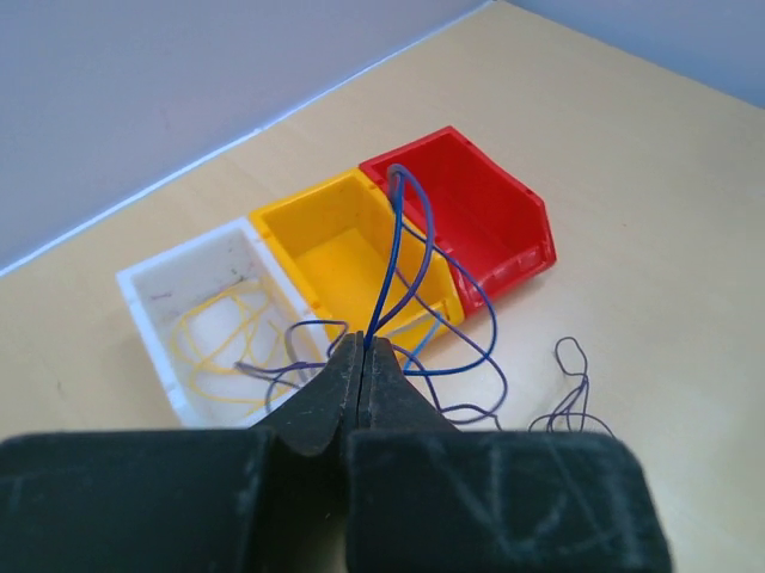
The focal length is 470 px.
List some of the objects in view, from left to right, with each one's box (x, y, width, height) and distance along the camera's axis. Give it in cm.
1. white plastic bin: [117, 217, 212, 210]; 45.5 cm
2. dark thin cable: [234, 320, 115, 94]; 41.7 cm
3. yellow plastic bin: [249, 168, 215, 182]; 50.8 cm
4. red plastic bin: [360, 127, 196, 189]; 51.3 cm
5. dark thin cable: [528, 337, 86, 100]; 40.8 cm

